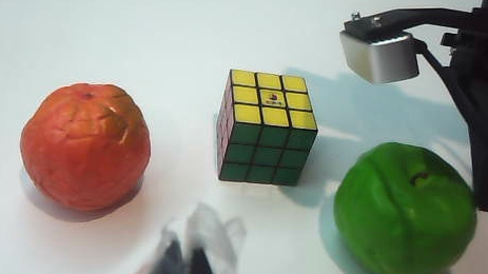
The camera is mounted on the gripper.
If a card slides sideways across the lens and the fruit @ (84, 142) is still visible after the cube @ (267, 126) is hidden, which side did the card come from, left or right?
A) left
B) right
B
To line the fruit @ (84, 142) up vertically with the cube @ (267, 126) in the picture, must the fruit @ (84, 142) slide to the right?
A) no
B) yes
B
